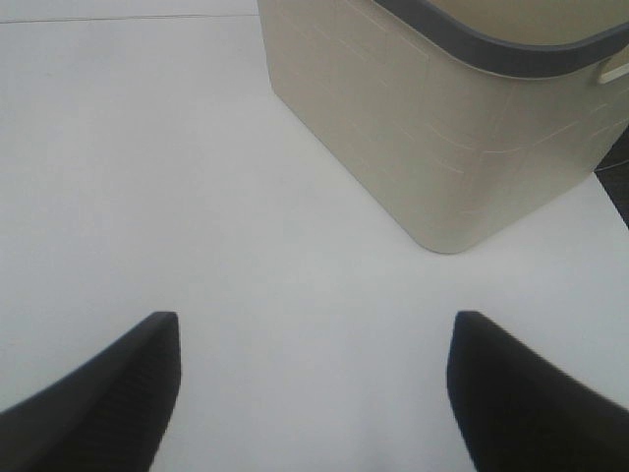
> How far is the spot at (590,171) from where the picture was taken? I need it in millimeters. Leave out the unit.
467
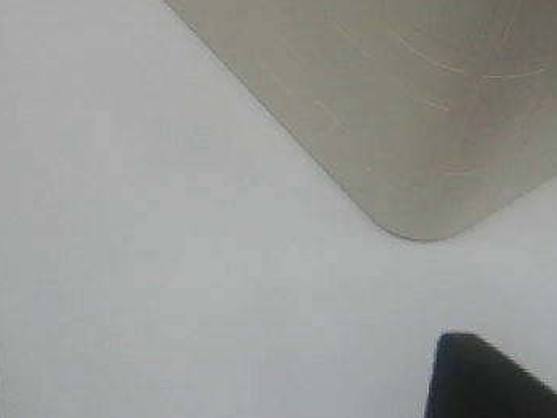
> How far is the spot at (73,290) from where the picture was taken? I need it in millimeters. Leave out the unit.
399
